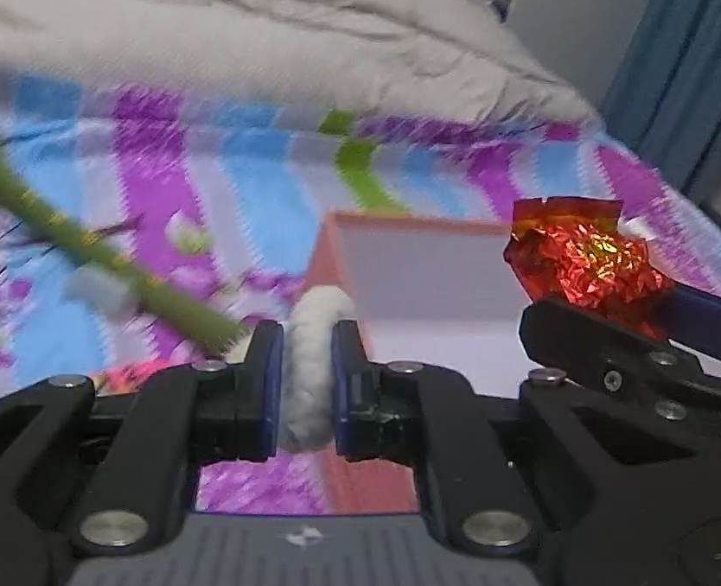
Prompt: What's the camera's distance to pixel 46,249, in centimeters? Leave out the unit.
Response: 52.8

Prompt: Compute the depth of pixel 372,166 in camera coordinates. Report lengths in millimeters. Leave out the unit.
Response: 784

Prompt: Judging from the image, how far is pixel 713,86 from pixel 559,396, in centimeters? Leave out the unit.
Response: 247.0

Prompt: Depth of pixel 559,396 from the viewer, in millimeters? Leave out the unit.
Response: 95

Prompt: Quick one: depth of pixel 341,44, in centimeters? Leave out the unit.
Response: 86.2

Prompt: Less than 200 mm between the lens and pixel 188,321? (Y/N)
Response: N

